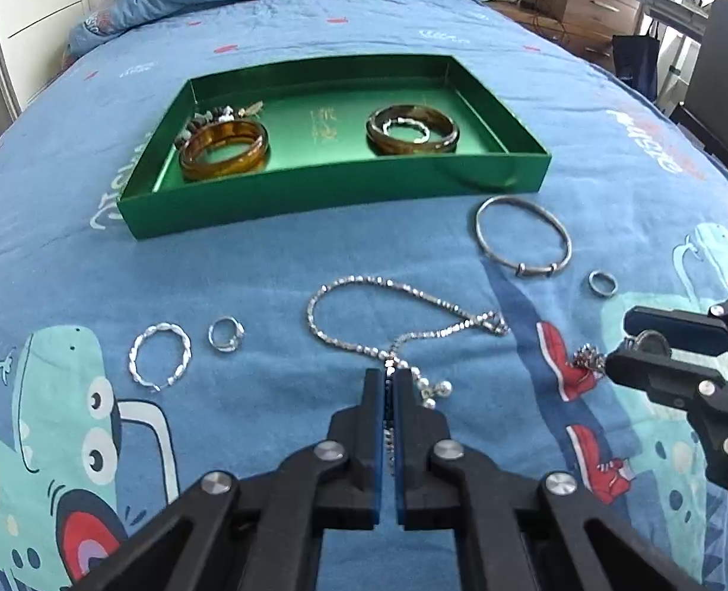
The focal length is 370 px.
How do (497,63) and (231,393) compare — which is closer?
(231,393)

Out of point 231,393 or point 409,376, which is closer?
point 409,376

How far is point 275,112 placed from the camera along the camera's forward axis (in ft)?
1.014

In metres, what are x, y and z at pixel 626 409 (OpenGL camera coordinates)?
(0.143, -0.065, -0.156)

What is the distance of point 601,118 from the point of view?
1.137 ft

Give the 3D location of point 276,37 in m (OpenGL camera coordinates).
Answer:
(-0.160, 0.441, -0.501)

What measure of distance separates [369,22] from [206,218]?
607 mm

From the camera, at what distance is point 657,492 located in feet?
0.415

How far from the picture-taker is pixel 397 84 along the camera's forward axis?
0.347m

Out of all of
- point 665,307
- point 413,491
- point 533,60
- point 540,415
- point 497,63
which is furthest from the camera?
point 533,60

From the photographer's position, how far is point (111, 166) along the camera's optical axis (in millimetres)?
276

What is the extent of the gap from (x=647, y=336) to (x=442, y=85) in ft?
1.123

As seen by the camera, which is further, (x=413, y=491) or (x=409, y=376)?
(x=409, y=376)

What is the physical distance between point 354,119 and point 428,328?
0.213 meters

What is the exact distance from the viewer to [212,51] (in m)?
0.478

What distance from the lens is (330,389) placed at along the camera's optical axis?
0.168 metres

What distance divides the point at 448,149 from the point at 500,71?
282 millimetres

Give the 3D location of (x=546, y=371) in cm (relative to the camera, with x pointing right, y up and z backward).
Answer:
(9.4, -4.0, -16.9)

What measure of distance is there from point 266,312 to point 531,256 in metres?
0.161

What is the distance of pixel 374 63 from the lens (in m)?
0.340

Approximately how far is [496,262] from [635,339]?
9.5 centimetres

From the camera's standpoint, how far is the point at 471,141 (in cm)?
28.4

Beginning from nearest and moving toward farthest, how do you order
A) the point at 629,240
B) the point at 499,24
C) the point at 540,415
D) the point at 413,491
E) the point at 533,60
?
the point at 413,491 < the point at 540,415 < the point at 629,240 < the point at 533,60 < the point at 499,24
